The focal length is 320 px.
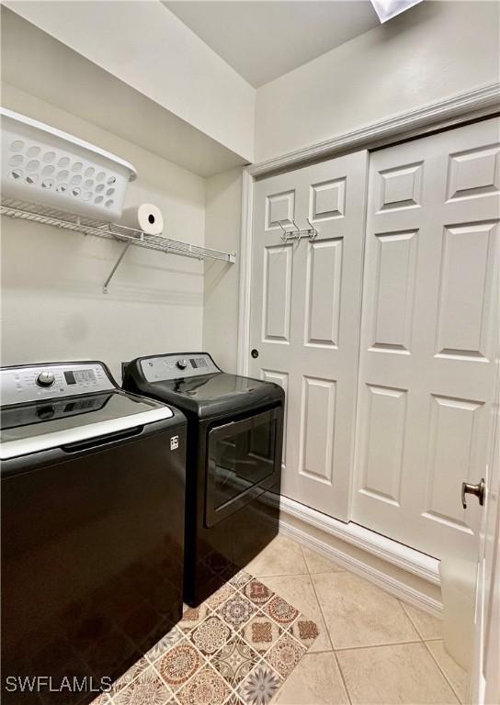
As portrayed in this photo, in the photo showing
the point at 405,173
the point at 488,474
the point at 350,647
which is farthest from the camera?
the point at 405,173

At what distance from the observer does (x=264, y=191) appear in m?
1.96

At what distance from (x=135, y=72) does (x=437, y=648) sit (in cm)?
269

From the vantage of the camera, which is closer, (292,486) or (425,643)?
(425,643)

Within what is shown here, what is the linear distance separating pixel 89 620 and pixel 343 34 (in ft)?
8.72

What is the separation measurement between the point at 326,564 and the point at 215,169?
8.08 ft

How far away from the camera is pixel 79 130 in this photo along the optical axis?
159 centimetres

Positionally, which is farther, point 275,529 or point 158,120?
point 275,529

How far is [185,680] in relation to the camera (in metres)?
1.13

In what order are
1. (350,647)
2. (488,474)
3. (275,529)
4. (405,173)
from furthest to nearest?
(275,529) → (405,173) → (350,647) → (488,474)

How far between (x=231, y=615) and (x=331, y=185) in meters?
2.11

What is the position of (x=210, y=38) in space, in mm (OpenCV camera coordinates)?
(-199, -1568, 1595)

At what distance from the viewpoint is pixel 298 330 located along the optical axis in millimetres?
1857

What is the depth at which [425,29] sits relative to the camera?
1.38m

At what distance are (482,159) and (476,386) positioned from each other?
3.09 ft

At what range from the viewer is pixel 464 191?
4.46 feet

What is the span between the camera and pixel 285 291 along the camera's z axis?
1.90 meters

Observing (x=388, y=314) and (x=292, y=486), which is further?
(x=292, y=486)

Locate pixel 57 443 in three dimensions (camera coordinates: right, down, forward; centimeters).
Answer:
(-55, 26, 91)

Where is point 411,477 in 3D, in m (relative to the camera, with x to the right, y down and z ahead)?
(0.78, 0.60, 1.54)

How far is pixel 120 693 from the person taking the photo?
1.09 m

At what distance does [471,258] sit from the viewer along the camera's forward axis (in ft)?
4.44

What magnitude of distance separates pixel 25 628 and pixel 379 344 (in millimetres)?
1673
